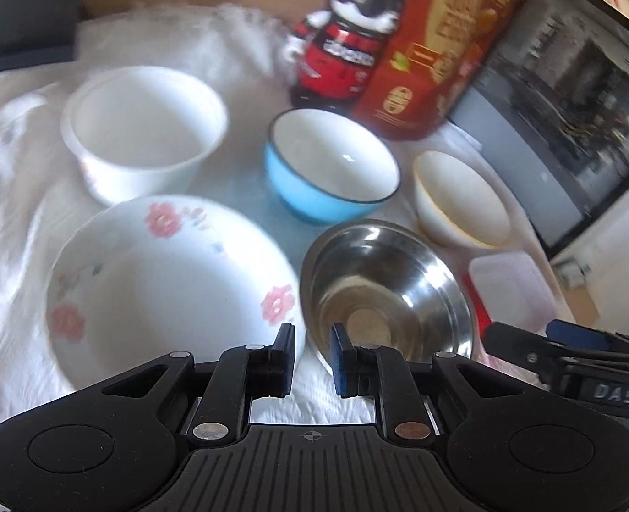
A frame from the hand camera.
The spot at column 287, row 418 appears at a camera distance of 9 inches.
The spot at column 447, row 75 appears at a camera distance of 17 inches.
The spot at column 549, row 75 lies at roughly 16 inches from the camera.
Straight-line distance, the spot at column 417, row 244 to the spot at column 549, row 75: 17 inches.
Of the spot at column 507, row 147 and the spot at column 577, row 144, the camera is farther from the spot at column 507, row 147.
The range from the camera to the spot at column 417, row 244 is 13 inches.
The spot at column 44, row 148 lies at roughly 9 inches from the camera.
